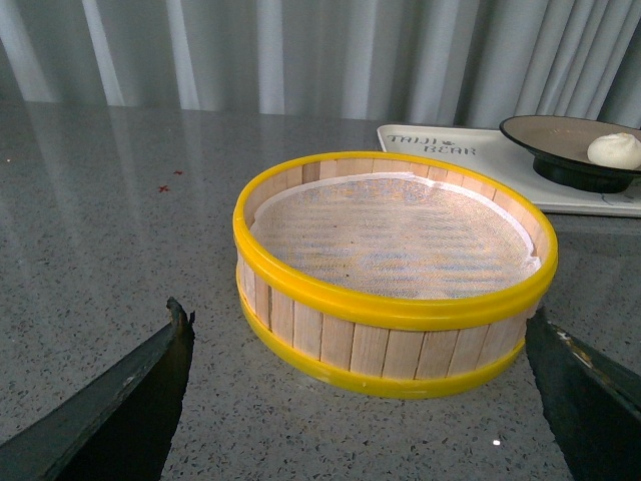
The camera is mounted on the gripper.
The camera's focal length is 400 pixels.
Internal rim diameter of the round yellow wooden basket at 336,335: 8 inches
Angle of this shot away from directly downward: 58°
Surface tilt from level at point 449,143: 2°
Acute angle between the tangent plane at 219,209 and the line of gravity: 90°
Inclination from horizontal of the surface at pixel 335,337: 89°
